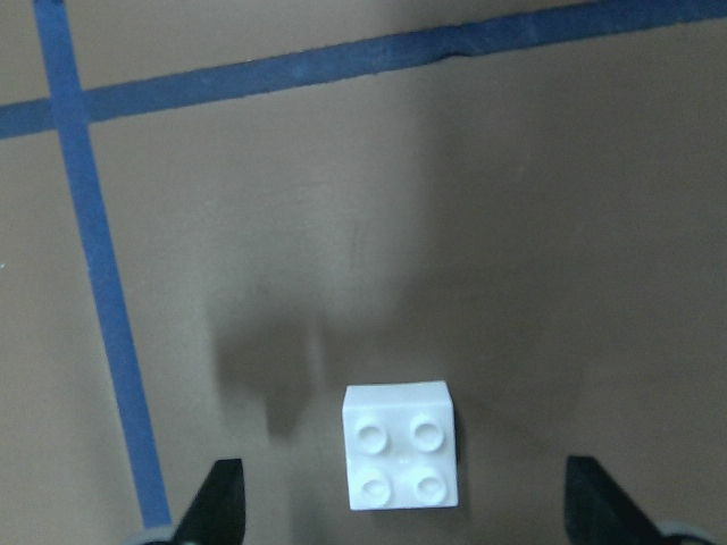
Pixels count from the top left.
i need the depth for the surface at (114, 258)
17.1 centimetres.
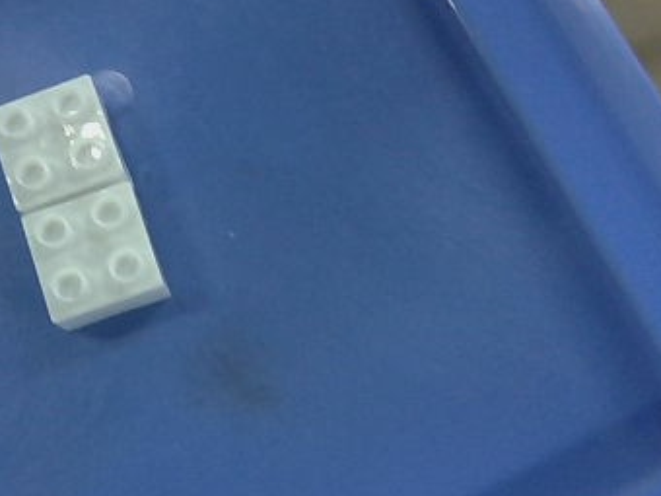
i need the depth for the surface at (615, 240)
26.4 centimetres.
